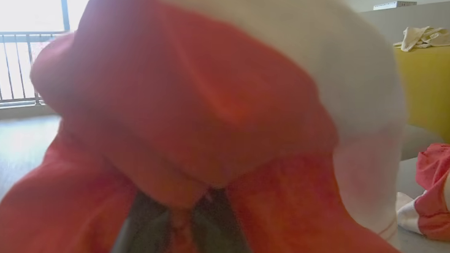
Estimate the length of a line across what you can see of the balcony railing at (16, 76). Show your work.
Actual size ~ 81.3 cm
Endpoints: (16, 32), (16, 105)
Size in the image = 105 - 32 = 73 px
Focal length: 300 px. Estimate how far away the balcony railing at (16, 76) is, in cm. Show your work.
Distance from the camera = focal length * actual size / size in the image = 300 * 81.3 / 73 = 334.1 cm
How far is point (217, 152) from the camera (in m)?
0.078
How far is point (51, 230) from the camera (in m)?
0.096
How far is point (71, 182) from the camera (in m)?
0.097
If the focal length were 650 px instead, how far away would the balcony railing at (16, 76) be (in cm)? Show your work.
Distance from the camera = focal length * actual size / size in the image = 650 * 81.3 / 73 = 723.9 cm
